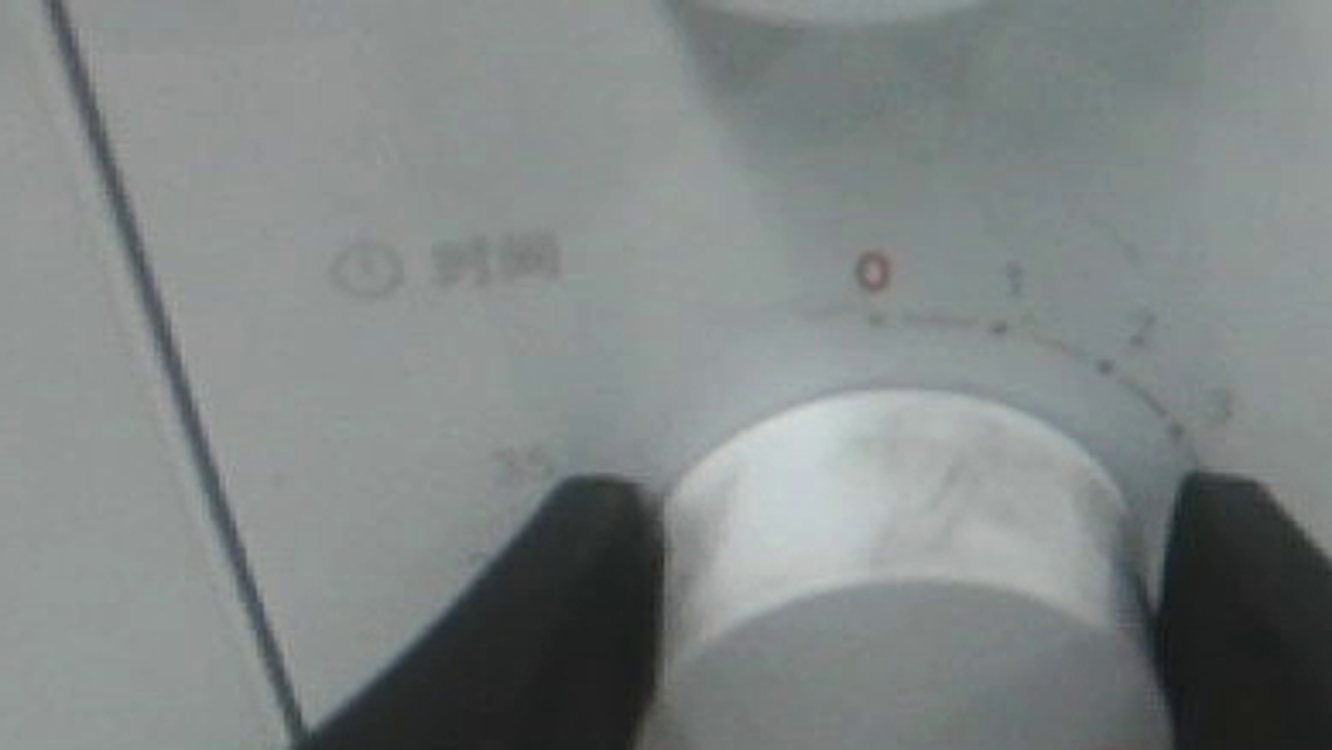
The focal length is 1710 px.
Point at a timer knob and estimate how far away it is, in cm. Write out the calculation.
Pixel: (888, 717)
Edges: (662, 662), (1152, 662)
Apparent span = 1152 - 662 = 490 px
True span ~ 3.0 cm
Distance from the camera = focal length * true span / apparent span = 1710 * 3.0 / 490 = 10.5 cm
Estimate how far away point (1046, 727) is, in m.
0.11
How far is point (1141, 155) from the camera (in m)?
0.10
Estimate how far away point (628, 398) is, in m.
0.11
